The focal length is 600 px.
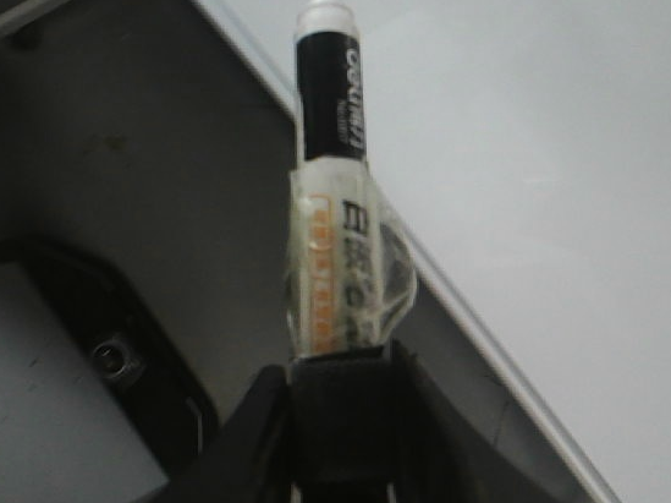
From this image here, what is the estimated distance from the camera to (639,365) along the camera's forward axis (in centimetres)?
34.8

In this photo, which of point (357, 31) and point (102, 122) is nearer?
point (357, 31)

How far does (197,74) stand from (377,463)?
44.23 inches

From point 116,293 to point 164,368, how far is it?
0.144 metres

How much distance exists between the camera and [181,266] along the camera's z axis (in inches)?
41.19

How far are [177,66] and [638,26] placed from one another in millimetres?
961

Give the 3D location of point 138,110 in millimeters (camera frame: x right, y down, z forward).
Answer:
(-355, -254, 1088)

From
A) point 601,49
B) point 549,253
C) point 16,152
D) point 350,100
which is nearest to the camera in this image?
point 350,100

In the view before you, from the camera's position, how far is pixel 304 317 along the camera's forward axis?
0.379ft

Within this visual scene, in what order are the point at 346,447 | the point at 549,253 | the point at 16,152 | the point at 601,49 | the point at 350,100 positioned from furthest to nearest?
the point at 16,152, the point at 549,253, the point at 601,49, the point at 350,100, the point at 346,447

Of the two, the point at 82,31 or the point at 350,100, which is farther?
the point at 82,31

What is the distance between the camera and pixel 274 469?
0.078m

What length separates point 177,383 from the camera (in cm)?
92.7

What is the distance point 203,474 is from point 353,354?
4.3 centimetres

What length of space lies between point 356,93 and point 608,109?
0.732ft

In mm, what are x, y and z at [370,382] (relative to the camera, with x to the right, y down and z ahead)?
(6, 22, 103)

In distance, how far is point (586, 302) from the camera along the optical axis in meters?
0.353

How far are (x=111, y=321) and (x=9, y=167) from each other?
0.367m

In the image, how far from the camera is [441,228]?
15.74 inches

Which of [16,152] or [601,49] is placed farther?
[16,152]

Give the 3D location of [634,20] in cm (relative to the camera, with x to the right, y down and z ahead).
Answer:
(14.1, -10.9, 28.6)

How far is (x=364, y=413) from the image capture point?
0.096 meters

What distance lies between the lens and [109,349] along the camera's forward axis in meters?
0.839
